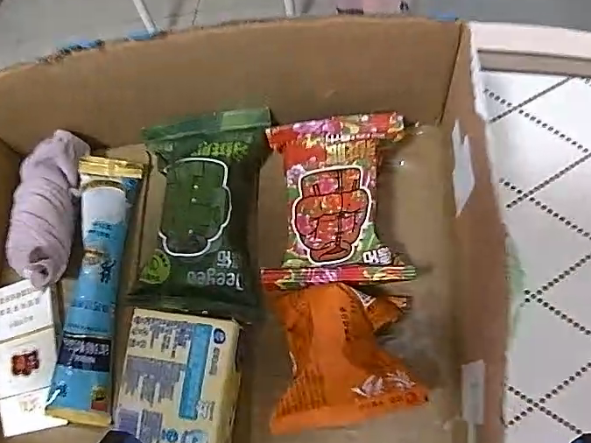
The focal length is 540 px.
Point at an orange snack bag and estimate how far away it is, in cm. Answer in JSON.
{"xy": [341, 357], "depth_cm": 26.3}
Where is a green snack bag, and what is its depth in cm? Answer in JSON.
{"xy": [200, 217], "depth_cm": 30.2}
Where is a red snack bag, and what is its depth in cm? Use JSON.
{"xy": [335, 206], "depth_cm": 30.9}
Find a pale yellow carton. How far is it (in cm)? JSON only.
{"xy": [181, 393], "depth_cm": 27.4}
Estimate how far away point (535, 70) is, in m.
0.362
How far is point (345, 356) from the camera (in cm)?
26.4
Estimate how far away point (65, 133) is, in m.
0.321
